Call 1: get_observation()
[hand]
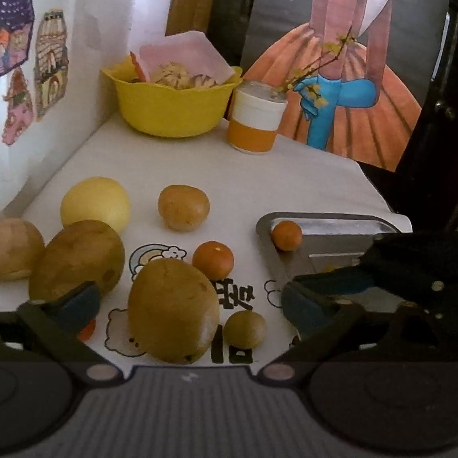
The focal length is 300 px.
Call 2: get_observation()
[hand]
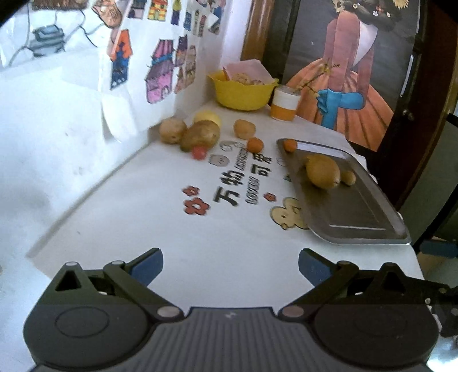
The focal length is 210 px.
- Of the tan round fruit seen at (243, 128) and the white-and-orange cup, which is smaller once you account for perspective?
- The tan round fruit.
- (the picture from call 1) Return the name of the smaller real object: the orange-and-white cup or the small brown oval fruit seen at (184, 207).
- The small brown oval fruit.
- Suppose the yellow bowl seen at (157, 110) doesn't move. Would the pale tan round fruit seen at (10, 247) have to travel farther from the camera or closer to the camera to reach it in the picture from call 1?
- Farther.
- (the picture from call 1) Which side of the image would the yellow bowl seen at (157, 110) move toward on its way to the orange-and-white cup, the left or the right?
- Right.
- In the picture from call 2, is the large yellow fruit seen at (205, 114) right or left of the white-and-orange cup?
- Left.
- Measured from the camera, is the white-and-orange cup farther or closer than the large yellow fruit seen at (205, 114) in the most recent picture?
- Farther.
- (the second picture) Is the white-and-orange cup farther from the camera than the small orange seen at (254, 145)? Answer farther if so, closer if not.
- Farther.
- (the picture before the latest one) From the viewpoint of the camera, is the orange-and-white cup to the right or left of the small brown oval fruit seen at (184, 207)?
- Right.
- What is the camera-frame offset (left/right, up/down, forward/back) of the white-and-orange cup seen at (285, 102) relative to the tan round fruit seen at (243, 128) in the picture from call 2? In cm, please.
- Right 13.4 cm, up 13.8 cm, forward 14.6 cm.
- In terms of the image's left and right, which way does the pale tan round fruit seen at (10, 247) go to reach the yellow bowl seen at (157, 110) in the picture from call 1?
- Right.
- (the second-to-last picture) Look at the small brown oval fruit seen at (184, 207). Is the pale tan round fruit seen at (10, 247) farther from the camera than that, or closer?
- Closer.
